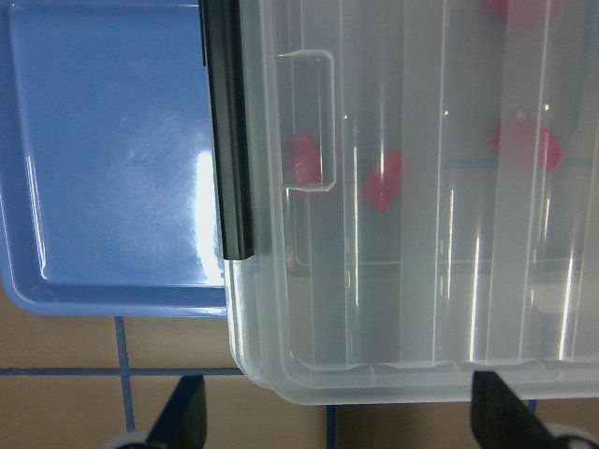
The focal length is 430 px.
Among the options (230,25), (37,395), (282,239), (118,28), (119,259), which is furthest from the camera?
(37,395)

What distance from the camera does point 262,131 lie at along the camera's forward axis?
0.894 ft

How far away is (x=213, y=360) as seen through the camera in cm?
49.9

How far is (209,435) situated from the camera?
0.523 meters

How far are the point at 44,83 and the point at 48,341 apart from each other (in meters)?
0.283

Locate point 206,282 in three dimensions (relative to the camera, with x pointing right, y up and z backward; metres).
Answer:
(-0.104, -0.062, -0.474)

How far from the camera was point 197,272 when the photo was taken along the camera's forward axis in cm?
47.1

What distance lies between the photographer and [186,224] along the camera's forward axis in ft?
1.504

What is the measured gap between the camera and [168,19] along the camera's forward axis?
0.411 meters

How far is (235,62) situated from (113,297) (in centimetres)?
31.8

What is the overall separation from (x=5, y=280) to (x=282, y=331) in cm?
32.1

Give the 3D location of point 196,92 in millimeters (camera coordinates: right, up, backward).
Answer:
(-104, 132, -427)

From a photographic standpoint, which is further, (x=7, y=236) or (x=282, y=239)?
(x=7, y=236)

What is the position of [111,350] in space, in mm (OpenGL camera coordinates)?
(-217, -142, -496)

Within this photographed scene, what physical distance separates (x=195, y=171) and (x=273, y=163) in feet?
0.618

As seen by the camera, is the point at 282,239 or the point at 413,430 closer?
the point at 282,239

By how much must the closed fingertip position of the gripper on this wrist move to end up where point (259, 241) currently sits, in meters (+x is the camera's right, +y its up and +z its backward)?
(-0.040, 0.047, -0.127)

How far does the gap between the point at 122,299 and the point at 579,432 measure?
21.73 inches

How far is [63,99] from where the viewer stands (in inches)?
16.89

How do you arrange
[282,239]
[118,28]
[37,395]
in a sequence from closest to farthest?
[282,239] → [118,28] → [37,395]

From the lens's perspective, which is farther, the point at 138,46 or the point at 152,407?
the point at 152,407

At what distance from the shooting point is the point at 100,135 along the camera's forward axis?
43.7 centimetres

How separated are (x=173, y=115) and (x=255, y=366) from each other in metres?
0.263

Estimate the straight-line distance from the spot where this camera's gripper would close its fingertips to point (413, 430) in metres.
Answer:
0.422

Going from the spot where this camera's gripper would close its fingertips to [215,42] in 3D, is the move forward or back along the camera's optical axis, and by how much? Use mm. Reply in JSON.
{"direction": "forward", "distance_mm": 92}

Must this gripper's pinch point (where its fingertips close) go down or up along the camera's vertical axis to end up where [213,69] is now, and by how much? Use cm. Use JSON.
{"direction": "up", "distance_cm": 15.0}

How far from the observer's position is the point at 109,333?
49.0 centimetres
